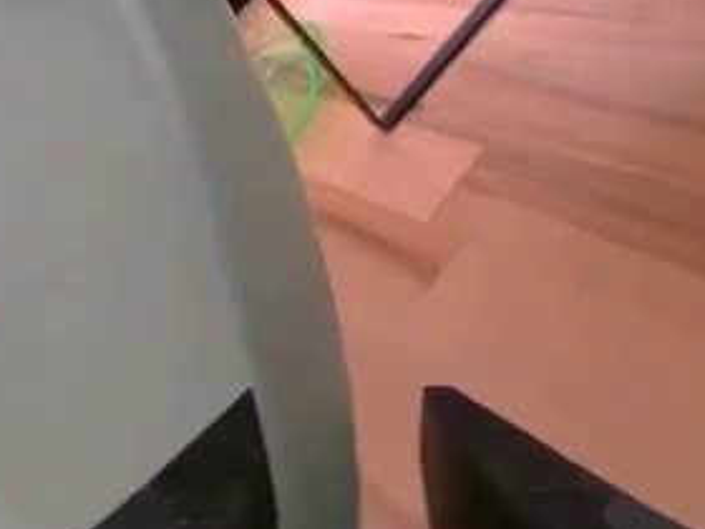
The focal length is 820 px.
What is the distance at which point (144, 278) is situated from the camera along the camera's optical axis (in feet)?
0.424

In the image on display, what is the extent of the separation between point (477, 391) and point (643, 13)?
174 mm

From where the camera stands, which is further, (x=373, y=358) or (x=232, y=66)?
(x=373, y=358)

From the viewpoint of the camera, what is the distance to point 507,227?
1.038 ft

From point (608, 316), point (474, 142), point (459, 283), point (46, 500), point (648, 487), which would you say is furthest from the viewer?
point (474, 142)

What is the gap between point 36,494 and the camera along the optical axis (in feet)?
0.539

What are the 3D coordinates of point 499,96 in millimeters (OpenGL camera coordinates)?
(63, 73, -365)

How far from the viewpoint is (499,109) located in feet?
1.180

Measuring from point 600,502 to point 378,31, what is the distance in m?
0.410

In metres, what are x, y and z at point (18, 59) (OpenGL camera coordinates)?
(-0.056, 0.034, -0.132)

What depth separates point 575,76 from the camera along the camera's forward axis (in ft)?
1.130

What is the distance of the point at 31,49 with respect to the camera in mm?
128

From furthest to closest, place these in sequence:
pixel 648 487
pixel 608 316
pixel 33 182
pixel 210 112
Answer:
1. pixel 608 316
2. pixel 648 487
3. pixel 33 182
4. pixel 210 112

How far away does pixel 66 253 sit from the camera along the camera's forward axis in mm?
143

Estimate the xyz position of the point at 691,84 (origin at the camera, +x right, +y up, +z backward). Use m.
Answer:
(0.120, 0.064, -0.305)

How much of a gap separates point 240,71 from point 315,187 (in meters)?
0.324

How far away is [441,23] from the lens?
42.5 centimetres

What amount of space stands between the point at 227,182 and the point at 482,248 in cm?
24.8

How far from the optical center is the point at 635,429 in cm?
24.1

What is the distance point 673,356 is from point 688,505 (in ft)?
0.148

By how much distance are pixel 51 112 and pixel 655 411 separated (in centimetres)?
18.7

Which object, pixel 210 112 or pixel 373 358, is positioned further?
pixel 373 358

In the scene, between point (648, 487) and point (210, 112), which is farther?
point (648, 487)
